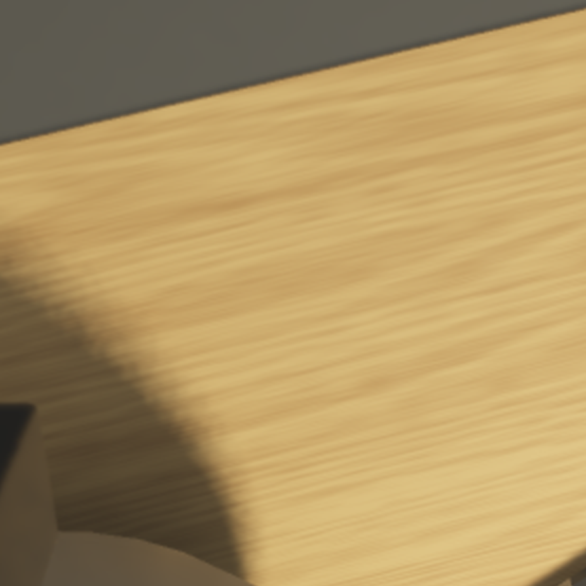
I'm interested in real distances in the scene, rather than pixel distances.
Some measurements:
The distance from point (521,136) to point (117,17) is 9.4 cm.
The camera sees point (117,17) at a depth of 16.8 cm.
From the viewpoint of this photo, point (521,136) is 19.7 cm away.
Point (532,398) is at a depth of 24.0 cm.
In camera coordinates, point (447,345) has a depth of 22.5 cm.
